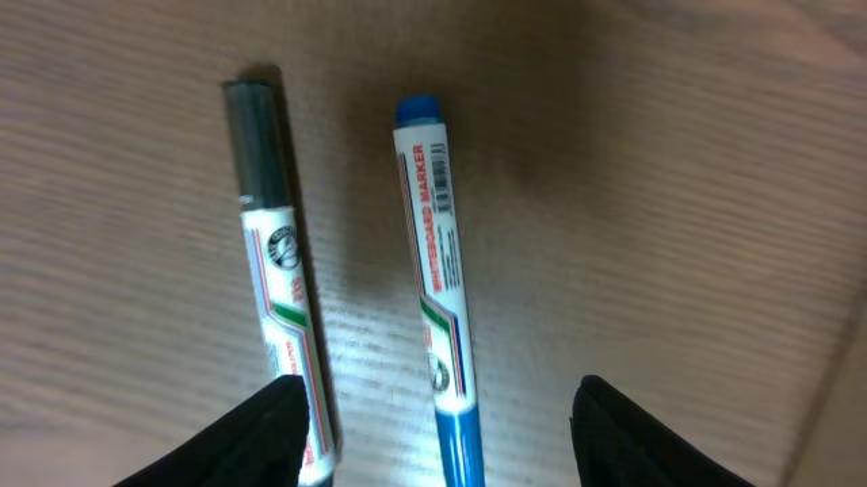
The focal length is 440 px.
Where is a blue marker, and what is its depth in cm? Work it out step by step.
Pixel: (436, 271)
Endpoints: (418, 294), (465, 288)
Span in the image = √((465 - 418)² + (294 - 288)²) = 47 px
Physical span ≈ 1.5 cm
Distance from the camera = focal length · physical span / span in the image = 440 · 1.5 / 47 = 14.0 cm
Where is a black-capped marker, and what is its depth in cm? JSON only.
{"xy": [277, 283], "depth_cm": 13.5}
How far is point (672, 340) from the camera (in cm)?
15.8
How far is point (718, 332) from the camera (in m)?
0.158
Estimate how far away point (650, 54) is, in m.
0.140
